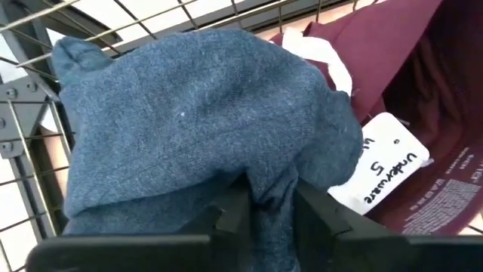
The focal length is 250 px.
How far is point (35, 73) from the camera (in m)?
0.183
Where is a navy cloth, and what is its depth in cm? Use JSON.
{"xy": [210, 108], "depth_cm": 8.5}
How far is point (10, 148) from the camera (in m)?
0.208
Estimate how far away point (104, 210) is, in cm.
8.6
